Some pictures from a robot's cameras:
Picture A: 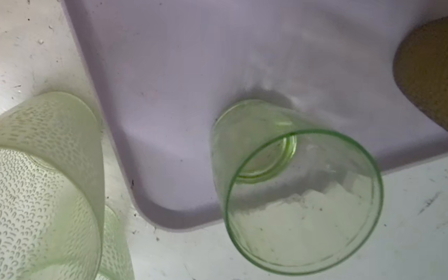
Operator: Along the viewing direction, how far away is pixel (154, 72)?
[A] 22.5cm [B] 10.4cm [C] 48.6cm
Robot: A
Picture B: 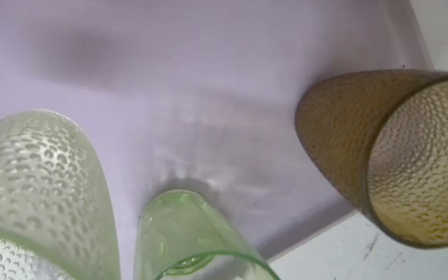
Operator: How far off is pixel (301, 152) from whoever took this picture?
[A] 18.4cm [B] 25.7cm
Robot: B
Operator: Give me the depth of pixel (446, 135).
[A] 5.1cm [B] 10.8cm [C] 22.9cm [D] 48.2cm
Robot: C
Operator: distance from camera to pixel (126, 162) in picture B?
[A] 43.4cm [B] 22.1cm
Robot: B
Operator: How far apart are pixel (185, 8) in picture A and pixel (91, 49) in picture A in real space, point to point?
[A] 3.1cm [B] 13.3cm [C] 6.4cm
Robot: C
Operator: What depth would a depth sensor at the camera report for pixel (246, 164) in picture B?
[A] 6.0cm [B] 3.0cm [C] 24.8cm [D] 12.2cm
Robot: C
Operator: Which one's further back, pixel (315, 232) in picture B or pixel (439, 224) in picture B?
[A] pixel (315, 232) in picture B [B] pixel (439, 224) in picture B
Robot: A
